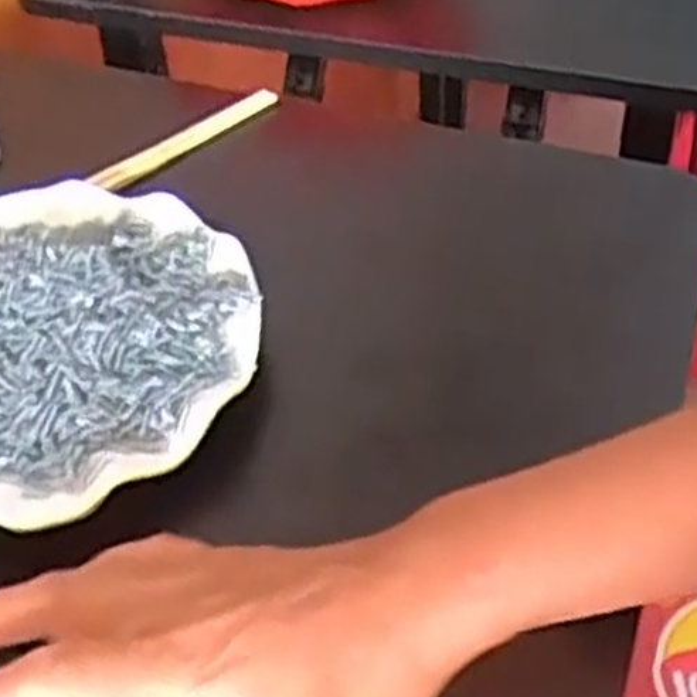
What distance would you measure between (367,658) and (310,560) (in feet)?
0.14

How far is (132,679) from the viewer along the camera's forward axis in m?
0.34

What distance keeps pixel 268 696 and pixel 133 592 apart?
5.8 centimetres

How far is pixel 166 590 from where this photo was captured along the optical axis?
1.211 ft

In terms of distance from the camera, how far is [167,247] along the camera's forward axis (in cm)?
50.5

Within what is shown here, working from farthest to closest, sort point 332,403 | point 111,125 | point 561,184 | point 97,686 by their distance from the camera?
point 111,125 → point 561,184 → point 332,403 → point 97,686

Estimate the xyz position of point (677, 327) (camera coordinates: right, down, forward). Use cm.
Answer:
(14.9, -0.9, 51.3)

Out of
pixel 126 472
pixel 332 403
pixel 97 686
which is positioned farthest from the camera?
pixel 332 403

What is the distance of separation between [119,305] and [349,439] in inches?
4.32

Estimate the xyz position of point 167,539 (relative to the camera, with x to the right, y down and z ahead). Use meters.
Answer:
(-0.063, 0.066, 0.403)

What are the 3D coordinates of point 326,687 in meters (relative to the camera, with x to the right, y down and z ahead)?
(-0.006, 0.098, 0.338)

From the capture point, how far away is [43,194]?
1.731 feet

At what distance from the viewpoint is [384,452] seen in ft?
1.53

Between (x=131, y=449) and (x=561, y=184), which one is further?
(x=561, y=184)

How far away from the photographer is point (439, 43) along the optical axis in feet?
2.13

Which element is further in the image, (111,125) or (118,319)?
(111,125)

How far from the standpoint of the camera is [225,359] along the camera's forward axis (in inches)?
18.11

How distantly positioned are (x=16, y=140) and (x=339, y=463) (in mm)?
310

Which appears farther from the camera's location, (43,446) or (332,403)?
(332,403)

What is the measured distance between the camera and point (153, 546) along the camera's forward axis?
400 mm

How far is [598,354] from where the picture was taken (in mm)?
505

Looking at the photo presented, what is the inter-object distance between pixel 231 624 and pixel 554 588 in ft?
0.33

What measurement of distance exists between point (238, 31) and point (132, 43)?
107mm
